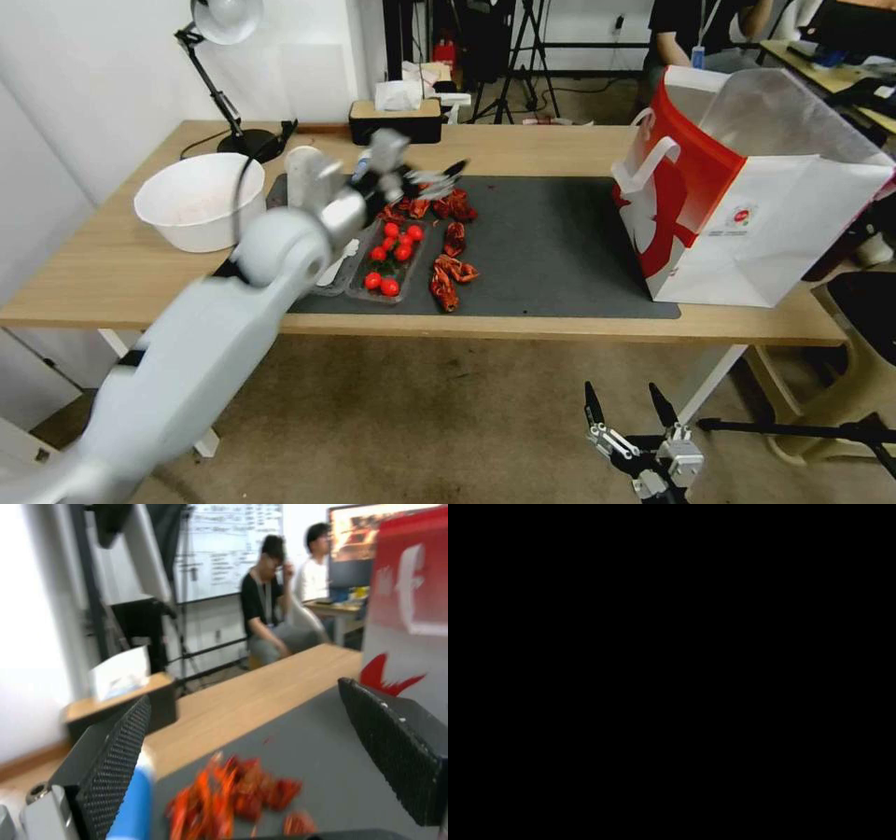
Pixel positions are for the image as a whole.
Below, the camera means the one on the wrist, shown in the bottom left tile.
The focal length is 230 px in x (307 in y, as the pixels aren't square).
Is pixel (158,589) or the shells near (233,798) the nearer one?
The shells near (233,798).
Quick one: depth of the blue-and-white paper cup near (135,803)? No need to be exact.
29 centimetres.
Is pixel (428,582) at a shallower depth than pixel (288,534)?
Yes.
